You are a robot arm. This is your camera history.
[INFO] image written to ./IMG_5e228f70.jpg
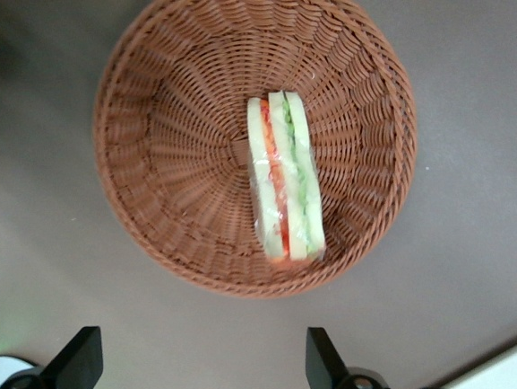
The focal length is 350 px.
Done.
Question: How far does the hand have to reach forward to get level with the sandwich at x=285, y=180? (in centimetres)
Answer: Depth-wise, along the approach, the sandwich at x=285, y=180 lies in front of the fingers by 12.3 centimeters.

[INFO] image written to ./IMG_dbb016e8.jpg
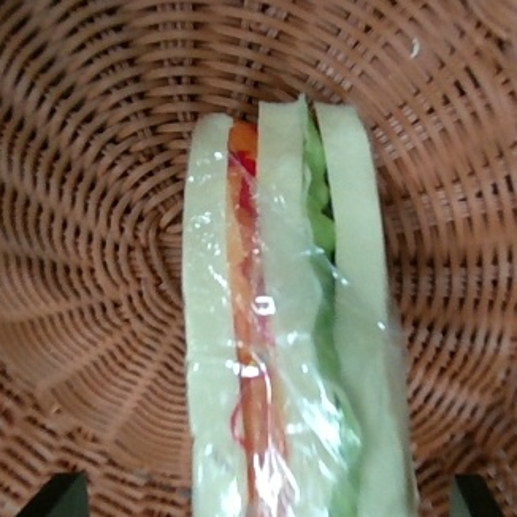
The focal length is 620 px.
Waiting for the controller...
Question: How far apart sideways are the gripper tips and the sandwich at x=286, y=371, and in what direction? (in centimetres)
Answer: The lateral move that lines the hand up with the sandwich at x=286, y=371 is 0.4 centimeters right.

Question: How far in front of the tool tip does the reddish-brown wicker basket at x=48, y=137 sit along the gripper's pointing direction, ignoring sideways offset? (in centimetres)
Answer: In the pointing direction, the distance still to close between the jaws and the reddish-brown wicker basket at x=48, y=137 is 5.1 centimeters.

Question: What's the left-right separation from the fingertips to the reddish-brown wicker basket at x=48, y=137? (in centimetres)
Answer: The left-right offset of the reddish-brown wicker basket at x=48, y=137 with respect to the end effector is 7.5 centimeters left.

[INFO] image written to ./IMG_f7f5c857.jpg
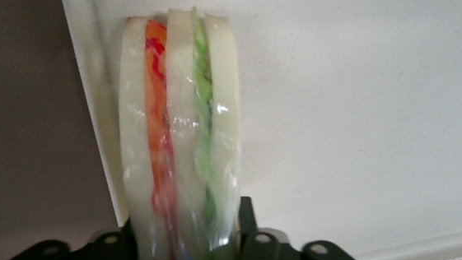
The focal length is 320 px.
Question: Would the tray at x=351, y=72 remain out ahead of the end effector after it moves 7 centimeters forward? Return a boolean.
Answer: false

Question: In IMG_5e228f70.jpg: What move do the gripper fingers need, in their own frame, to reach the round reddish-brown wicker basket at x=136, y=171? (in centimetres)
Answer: I can touch the round reddish-brown wicker basket at x=136, y=171 with my fingertips by moving 8.9 centimeters left, 6.9 centimeters up and 22.1 centimeters forward.

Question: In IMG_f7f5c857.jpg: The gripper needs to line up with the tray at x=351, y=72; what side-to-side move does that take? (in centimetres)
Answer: The sideways correction needed to align the end effector with the tray at x=351, y=72 is 8.9 centimeters right.

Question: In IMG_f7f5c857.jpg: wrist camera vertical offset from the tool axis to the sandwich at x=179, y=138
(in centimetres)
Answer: The vertical component of the sandwich at x=179, y=138's offset from the gripper axis, in the wrist image, is 5.0 centimeters up.

